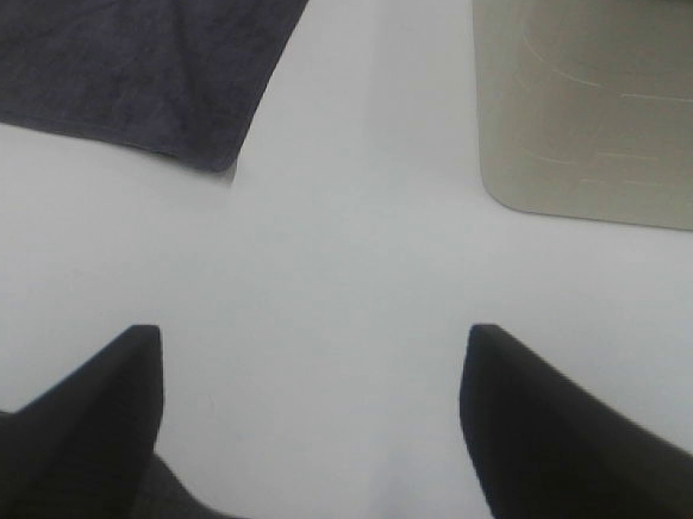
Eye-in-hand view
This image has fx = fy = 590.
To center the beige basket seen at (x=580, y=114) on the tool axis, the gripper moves 15.0 centimetres right and 0.6 centimetres up.
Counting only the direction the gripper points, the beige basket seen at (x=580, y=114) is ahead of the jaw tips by 21.9 centimetres.
